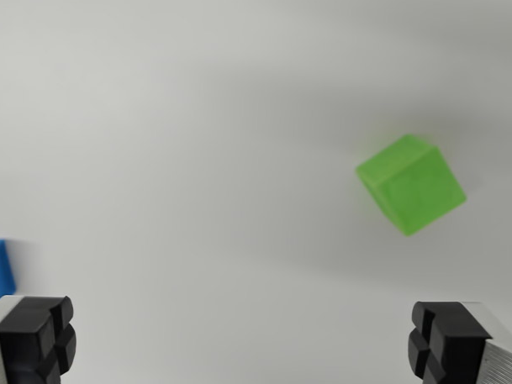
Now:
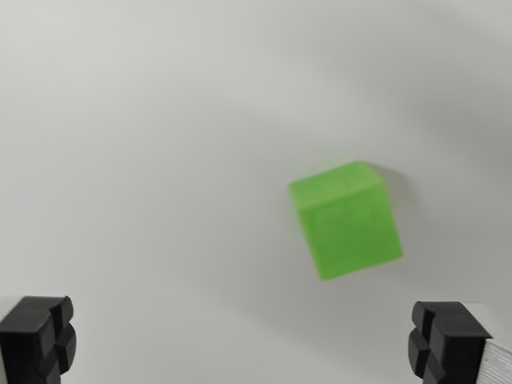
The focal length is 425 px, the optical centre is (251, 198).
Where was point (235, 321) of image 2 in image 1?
[338, 288]
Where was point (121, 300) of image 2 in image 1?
[244, 293]
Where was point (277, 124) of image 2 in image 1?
[335, 123]
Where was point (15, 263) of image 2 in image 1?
[158, 284]
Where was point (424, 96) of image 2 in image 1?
[449, 68]
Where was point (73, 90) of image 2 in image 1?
[173, 141]
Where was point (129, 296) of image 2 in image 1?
[250, 288]
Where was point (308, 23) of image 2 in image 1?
[341, 39]
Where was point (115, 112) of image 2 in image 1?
[208, 148]
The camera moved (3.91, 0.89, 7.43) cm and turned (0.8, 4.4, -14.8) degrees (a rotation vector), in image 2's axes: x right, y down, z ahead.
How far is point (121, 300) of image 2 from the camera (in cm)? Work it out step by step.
Same point in image 1: (244, 293)
Lens distortion: small
Corrected for the turn = (244, 293) rotated by (-0.8, -4.4, 14.8) degrees = (186, 291)
Shift in x = 186 - 121 = 65 px
Pixels from centre = 186 - 251 = -65 px
Depth = (focal length · move right - pixels from centre · move ahead) / shift = (425 · 3.91 - (-65) · 7.43) / 65 = (1661.75 - (-482.95)) / 65 = 2144.7 / 65 = 33.0 cm
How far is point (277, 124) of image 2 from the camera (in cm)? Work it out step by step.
Same point in image 1: (335, 123)
Lens distortion: small
Corrected for the turn = (335, 123) rotated by (-0.8, -4.4, 14.8) degrees = (317, 149)
Shift in x = 317 - 277 = 40 px
Pixels from centre = 317 - 251 = 66 px
Depth = (focal length · move right - pixels from centre · move ahead) / shift = (425 · 3.91 - 66 · 7.43) / 40 = (1661.75 - 490.38) / 40 = 1171.37 / 40 = 29.3 cm
